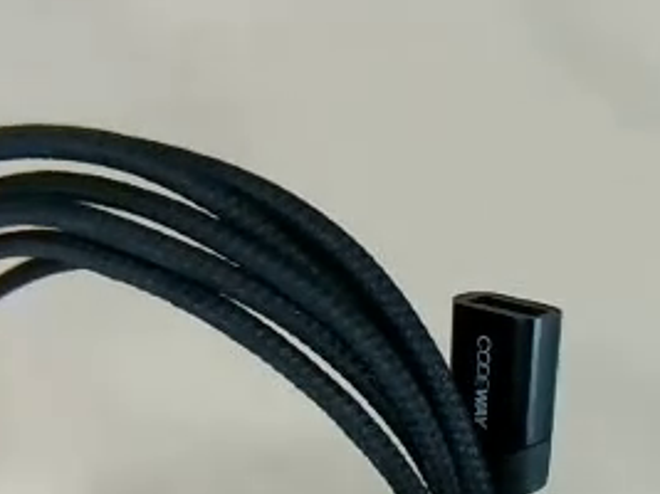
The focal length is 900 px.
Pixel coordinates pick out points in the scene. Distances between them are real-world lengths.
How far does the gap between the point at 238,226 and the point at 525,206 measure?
25.2cm

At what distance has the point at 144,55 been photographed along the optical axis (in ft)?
1.166

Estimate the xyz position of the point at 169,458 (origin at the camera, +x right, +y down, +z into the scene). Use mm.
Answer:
(-82, 102, 433)

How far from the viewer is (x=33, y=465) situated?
0.446 m

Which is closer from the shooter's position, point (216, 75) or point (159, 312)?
point (216, 75)

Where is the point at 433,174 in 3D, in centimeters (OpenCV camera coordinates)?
(4.1, -3.0, 36.2)

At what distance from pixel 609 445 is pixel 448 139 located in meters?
0.169

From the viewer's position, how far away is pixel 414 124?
0.354m

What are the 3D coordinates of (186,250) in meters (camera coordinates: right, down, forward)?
(-0.021, 0.000, 0.128)

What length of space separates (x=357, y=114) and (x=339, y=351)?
23.7 cm

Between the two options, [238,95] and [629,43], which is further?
[238,95]

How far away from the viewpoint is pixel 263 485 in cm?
43.4

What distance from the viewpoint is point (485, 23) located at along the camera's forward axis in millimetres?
335

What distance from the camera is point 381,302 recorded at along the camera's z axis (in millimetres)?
127

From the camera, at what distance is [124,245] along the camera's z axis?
13.0cm

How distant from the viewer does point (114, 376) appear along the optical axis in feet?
1.370

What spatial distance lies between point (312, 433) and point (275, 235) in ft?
0.994

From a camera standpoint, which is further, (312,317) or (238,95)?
(238,95)

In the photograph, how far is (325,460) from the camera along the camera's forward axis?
42.4cm

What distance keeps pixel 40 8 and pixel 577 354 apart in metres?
0.275

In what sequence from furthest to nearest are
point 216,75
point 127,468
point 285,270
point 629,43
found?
point 127,468 > point 216,75 > point 629,43 > point 285,270

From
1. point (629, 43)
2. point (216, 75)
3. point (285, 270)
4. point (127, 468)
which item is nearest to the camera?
point (285, 270)

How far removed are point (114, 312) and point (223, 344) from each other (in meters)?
0.053
